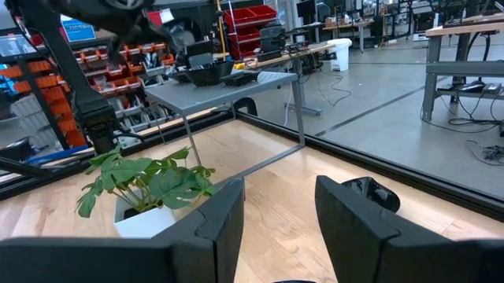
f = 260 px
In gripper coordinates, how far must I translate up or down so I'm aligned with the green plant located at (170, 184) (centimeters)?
9.6 centimeters down
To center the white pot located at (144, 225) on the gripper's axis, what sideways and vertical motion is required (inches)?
5.9 inches left; 6.2 inches down
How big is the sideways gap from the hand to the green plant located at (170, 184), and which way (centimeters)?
10.8 centimeters left
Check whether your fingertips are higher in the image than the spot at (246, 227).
yes
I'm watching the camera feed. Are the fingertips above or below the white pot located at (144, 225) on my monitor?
above
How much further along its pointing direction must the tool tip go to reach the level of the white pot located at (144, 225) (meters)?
0.171 meters
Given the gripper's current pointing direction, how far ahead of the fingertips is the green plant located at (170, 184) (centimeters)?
16.9 centimeters
